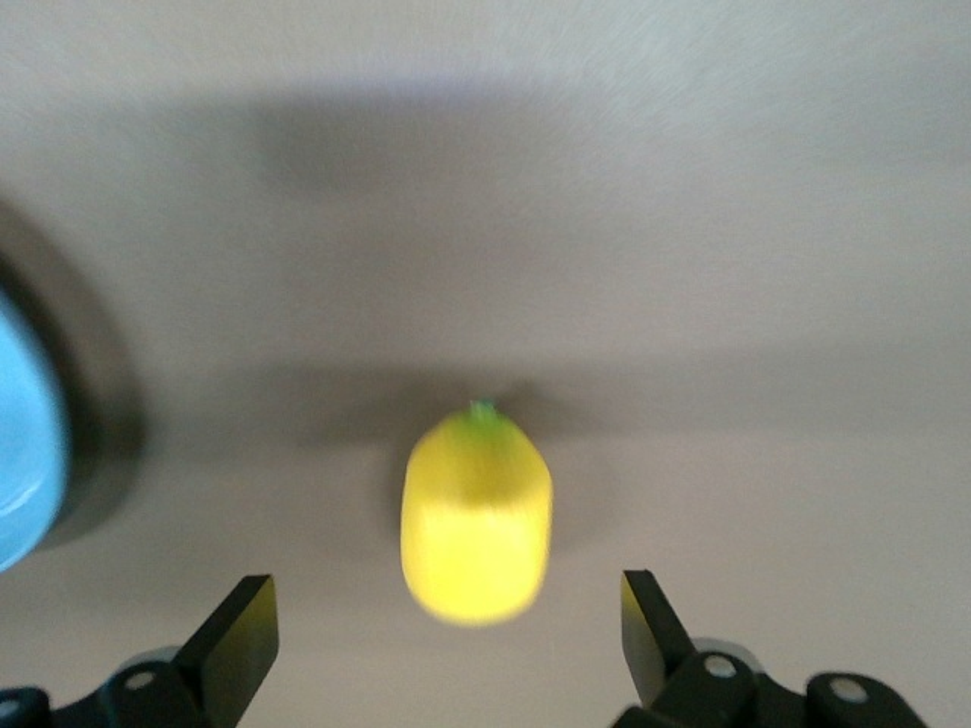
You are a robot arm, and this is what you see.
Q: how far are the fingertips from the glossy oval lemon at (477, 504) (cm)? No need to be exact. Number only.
5
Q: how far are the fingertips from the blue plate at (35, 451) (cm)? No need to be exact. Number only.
22
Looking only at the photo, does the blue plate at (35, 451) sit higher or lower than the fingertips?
higher
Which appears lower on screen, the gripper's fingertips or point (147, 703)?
point (147, 703)
